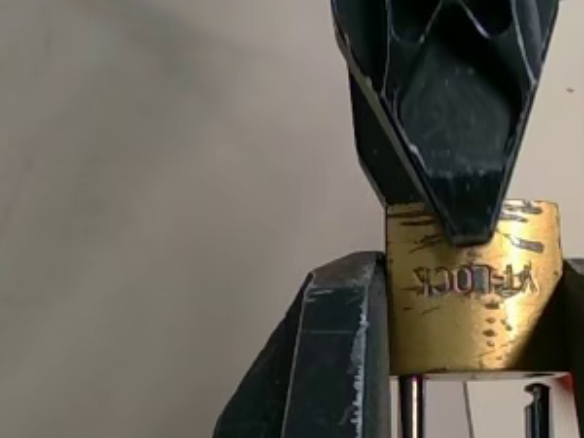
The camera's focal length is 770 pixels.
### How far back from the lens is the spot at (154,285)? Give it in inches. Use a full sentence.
The z-distance from the camera to the spot at (154,285) is 9.3 inches.

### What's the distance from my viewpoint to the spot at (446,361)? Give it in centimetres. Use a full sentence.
From the lens, the spot at (446,361) is about 9.6 centimetres away.

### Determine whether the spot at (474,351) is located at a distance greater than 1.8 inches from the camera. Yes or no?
yes

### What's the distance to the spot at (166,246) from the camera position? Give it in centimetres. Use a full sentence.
From where the picture was taken, the spot at (166,246) is about 24.4 centimetres away.

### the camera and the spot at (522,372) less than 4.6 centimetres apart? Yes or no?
no

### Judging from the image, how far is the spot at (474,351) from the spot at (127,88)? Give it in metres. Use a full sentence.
Going straight from the spot at (474,351) to the spot at (127,88) covers 0.188 metres.

